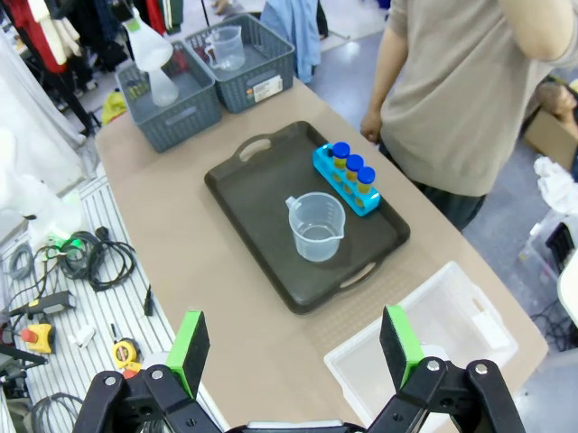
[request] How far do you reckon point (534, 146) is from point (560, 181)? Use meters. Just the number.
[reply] 0.33
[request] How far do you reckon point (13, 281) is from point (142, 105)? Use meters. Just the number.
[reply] 0.74
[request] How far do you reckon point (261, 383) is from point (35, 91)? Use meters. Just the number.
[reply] 2.18
